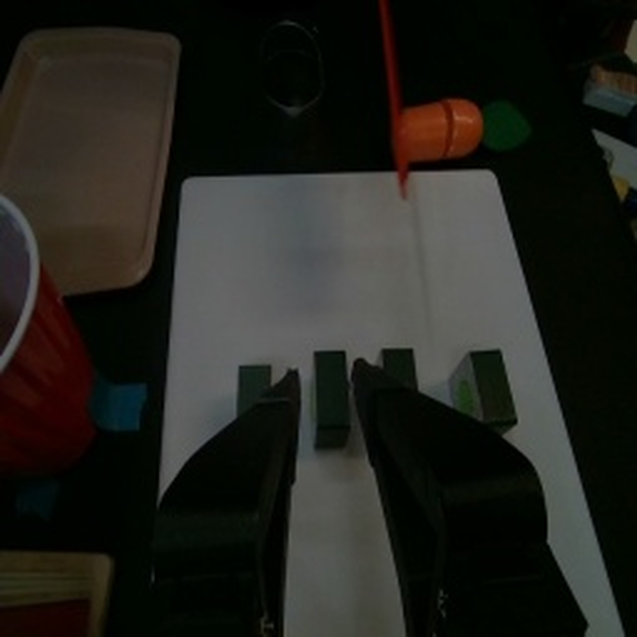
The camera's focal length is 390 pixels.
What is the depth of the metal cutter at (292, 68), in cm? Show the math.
True size ≈ 5.4 cm
Edges: (262, 68), (322, 68)
Size in the image = 322 - 262 = 60 px
Distance = focal length · true size / size in the image = 390 · 5.4 / 60 = 35.1 cm
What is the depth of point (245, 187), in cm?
30.0
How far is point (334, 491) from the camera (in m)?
0.228
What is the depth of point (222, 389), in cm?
24.6
